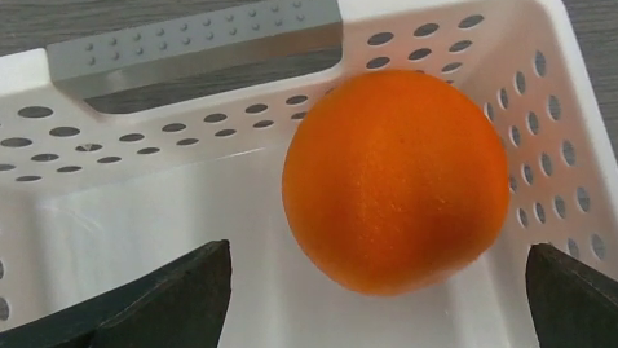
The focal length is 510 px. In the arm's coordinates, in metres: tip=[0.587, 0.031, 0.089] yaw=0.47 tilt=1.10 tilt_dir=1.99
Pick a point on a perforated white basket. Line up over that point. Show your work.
Perforated white basket: at (544, 123)
Where the gripper would land: (376, 254)
Gap right in the image ~ 0.055 m
Gap up in the image ~ 0.043 m
Image right, in the arm's axes = (cos(yaw), sin(yaw)) = (cos(0.47), sin(0.47)) = (0.892, 0.453)
Image up, in the arm's axes = (-sin(yaw), cos(yaw)) = (-0.453, 0.892)
Move = gap right * image right + gap up * image up = 0.055 * (0.892, 0.453) + 0.043 * (-0.453, 0.892) = (0.030, 0.063) m
New position = tip + move = (0.587, 0.031) + (0.030, 0.063) = (0.617, 0.094) m
Distance to move = sqrt(0.030**2 + 0.063**2) = 0.070 m
Lined up before moving (within 0.02 m)? 0.070 >= 0.02, so no
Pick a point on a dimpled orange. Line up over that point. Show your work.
Dimpled orange: at (397, 181)
Where the gripper would land: (376, 254)
Gap right in the image ~ 0.006 m
Gap up in the image ~ 0.021 m
Image right, in the arm's axes = (cos(yaw), sin(yaw)) = (cos(0.47), sin(0.47)) = (0.892, 0.453)
Image up, in the arm's axes = (-sin(yaw), cos(yaw)) = (-0.453, 0.892)
Move = gap right * image right + gap up * image up = 0.006 * (0.892, 0.453) + 0.021 * (-0.453, 0.892) = (-0.004, 0.021) m
New position = tip + move = (0.587, 0.031) + (-0.004, 0.021) = (0.583, 0.052) m
Distance to move = sqrt((-0.004)**2 + 0.021**2) = 0.021 m
Lined up before moving (within 0.02 m)? 0.021 >= 0.02, so no
